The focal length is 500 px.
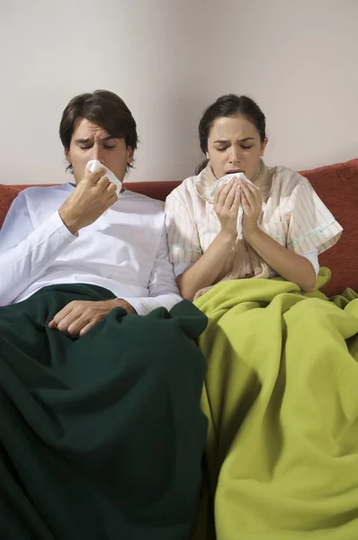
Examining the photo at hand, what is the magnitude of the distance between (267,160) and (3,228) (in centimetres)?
88

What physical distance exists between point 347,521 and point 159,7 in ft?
4.82

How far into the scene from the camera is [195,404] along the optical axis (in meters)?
0.75

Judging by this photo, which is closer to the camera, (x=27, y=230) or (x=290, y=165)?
(x=27, y=230)

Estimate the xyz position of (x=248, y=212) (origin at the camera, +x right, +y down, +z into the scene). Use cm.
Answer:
(16, -13, 116)

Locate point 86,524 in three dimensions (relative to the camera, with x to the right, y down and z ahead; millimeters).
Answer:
(-122, 336, 656)

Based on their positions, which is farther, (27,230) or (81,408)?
(27,230)

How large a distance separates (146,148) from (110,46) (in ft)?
1.07

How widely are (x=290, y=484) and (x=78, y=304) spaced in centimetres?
51

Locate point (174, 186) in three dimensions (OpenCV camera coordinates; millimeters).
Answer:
(-13, -257, 1535)

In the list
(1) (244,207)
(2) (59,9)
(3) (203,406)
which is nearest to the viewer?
(3) (203,406)

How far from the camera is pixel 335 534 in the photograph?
650mm

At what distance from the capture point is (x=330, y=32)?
1604 mm

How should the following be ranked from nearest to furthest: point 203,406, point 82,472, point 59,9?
1. point 82,472
2. point 203,406
3. point 59,9

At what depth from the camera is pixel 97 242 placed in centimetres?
124

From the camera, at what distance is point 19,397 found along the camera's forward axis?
679mm

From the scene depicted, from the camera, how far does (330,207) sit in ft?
4.78

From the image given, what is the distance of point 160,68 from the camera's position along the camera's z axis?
1.57m

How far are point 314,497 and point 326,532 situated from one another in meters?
0.05

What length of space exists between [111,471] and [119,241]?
68cm

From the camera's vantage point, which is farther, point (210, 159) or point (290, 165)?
point (290, 165)

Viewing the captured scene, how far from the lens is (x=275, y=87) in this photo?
161 cm

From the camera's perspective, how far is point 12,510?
0.61m
